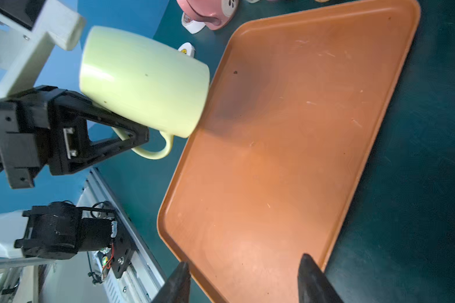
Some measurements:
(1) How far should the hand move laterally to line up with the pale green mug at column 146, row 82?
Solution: From here, 3.1 in left.
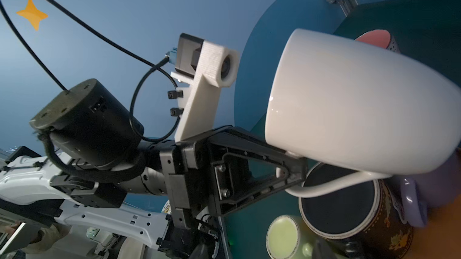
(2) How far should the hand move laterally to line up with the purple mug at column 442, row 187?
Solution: From here, 8.9 in right.
